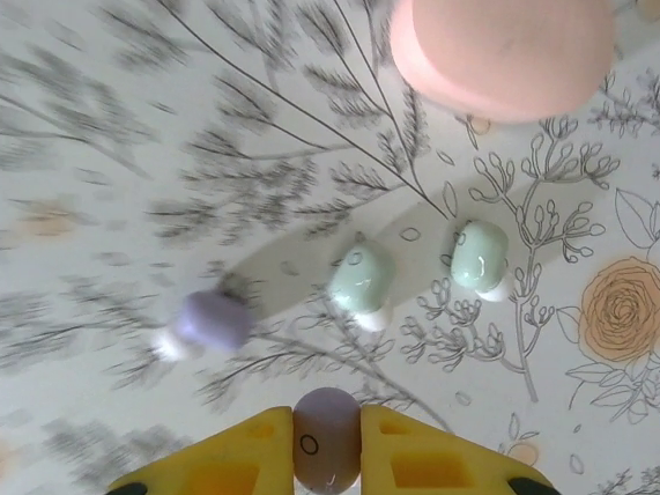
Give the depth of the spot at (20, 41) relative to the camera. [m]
0.116m from the camera.

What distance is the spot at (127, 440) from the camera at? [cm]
Estimated at 13.5cm.

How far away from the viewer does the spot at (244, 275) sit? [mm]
136mm from the camera.

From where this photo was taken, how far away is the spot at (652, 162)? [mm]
159mm or so.

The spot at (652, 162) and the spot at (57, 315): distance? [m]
approx 0.200m

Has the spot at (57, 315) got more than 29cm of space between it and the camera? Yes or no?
No.

